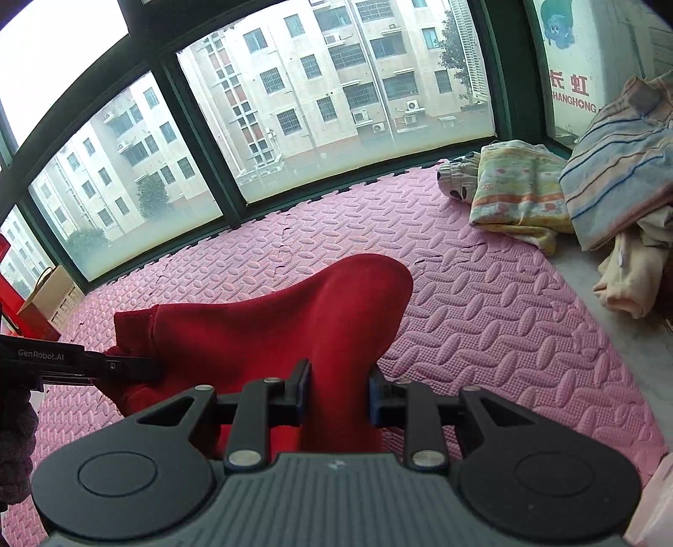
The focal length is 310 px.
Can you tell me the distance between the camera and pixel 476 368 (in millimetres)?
220

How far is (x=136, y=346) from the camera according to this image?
0.203 m

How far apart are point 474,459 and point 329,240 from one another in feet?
1.313

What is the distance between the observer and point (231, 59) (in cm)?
43.5

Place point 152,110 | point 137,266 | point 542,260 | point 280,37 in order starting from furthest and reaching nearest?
point 137,266, point 152,110, point 280,37, point 542,260

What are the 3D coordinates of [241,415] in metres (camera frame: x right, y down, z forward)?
(-0.024, 0.032, 0.073)

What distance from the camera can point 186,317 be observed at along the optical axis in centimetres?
19.7

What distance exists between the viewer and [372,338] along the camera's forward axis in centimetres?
12.9

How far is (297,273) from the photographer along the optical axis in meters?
0.402

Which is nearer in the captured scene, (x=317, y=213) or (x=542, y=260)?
(x=542, y=260)

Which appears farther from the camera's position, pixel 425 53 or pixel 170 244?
pixel 170 244

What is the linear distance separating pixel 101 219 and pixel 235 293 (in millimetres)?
549

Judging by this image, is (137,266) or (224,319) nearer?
(224,319)

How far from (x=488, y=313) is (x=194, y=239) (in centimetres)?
62.2

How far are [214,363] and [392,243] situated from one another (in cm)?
26.8

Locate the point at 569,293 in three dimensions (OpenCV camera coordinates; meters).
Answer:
(0.216, 0.002, 0.232)

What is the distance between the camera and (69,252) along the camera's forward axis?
677mm

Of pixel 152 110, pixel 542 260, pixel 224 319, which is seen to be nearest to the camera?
pixel 224 319

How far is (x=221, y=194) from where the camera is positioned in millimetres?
572

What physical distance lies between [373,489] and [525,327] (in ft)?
0.771

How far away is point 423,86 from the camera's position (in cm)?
48.5

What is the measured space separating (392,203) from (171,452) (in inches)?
18.02

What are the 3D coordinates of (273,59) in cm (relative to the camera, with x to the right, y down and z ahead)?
(-11.4, -41.9, 44.5)
